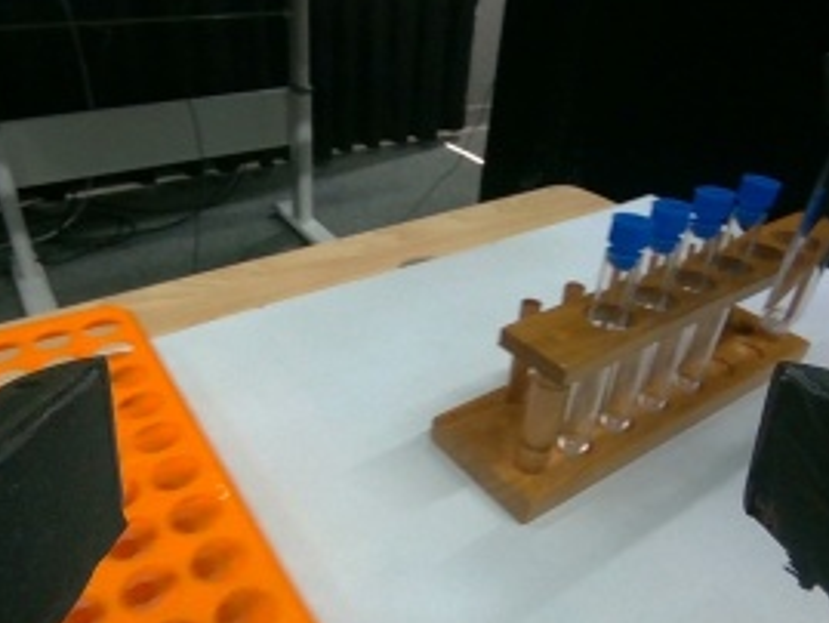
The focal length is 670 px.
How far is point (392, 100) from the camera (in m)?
2.45
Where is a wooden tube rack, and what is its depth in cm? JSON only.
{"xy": [562, 350], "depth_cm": 25.7}
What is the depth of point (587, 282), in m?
0.48
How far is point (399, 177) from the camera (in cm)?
233.0
